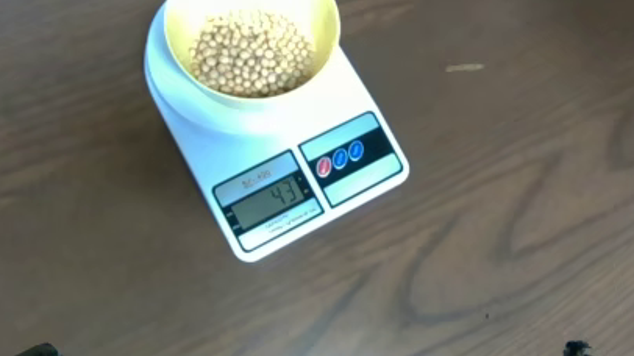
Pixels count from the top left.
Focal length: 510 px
> In this picture, how far from the camera is point (333, 295)?
About 37.7 cm
> Estimate how far from the lens point (628, 230) is.
About 41.9 cm
> Depth estimate for point (317, 13), please.
About 37.5 cm
> Which is at less depth: point (545, 27) or point (422, 303)?
Point (422, 303)
